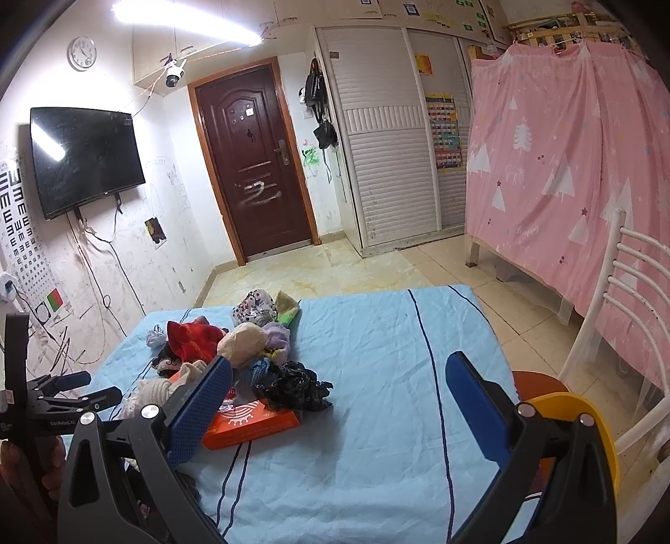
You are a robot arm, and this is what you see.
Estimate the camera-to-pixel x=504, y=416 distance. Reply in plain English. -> The depth is 0.06 meters.
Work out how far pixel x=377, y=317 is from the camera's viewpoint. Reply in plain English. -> 0.30 meters from the camera.
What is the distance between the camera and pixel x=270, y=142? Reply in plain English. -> I'd estimate 2.14 meters.
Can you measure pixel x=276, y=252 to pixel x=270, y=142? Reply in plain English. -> Somewhere around 1.15 meters.
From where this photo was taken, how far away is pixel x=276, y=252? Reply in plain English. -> It's 2.66 meters away.
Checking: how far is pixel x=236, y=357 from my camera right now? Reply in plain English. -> I'd estimate 0.22 meters.
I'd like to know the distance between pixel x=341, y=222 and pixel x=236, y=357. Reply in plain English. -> I get 2.45 meters.
